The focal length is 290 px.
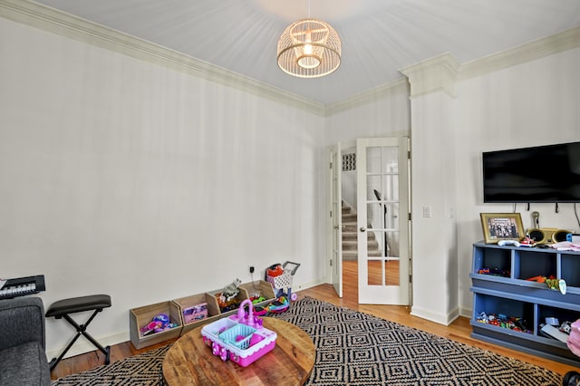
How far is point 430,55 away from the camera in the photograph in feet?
10.0

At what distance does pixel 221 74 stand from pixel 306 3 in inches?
58.0

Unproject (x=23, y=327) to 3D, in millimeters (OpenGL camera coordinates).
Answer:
(-1573, -793, -1721)

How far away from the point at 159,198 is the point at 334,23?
7.49 feet

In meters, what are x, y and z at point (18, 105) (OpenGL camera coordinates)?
(-2.06, 0.66, -2.21)

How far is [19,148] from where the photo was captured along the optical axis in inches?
86.7

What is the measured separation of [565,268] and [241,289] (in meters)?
2.98

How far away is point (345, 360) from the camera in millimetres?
2279

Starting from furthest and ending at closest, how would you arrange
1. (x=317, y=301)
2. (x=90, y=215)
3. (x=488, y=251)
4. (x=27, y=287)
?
1. (x=317, y=301)
2. (x=488, y=251)
3. (x=90, y=215)
4. (x=27, y=287)

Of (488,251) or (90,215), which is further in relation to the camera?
(488,251)

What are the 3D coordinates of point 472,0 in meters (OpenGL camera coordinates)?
(1.39, 1.46, -2.22)

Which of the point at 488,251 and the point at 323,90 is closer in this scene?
the point at 488,251

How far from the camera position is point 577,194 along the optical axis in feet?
8.16

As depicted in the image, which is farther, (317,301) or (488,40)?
(317,301)

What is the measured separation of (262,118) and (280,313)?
2.40 metres

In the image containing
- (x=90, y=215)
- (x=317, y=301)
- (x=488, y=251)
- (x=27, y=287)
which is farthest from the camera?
(x=317, y=301)

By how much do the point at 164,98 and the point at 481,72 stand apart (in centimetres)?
332

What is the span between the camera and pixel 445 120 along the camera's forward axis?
10.2 feet

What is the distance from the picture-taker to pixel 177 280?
298 cm

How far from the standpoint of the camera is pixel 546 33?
2621 mm

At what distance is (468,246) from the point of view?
10.4 feet

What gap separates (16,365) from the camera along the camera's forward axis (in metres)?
1.45

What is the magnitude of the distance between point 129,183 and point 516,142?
3.74 m
